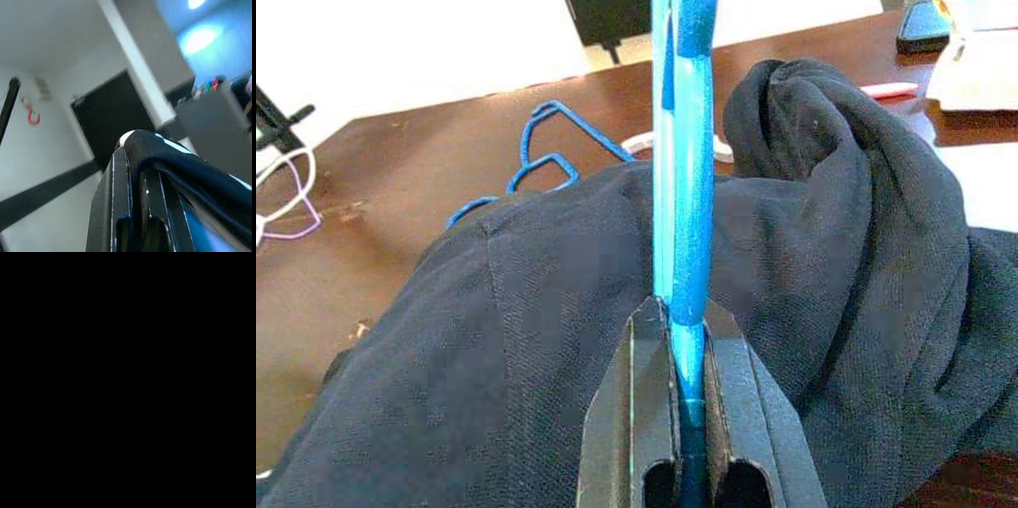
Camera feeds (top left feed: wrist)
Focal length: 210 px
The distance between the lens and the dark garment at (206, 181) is 0.08 m.
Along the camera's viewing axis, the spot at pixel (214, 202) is 0.08 m out.
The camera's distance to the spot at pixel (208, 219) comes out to 0.08 m.
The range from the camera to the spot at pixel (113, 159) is 0.09 m.
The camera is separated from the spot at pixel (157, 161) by 0.08 m.
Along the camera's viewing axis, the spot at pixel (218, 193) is 0.08 m out.
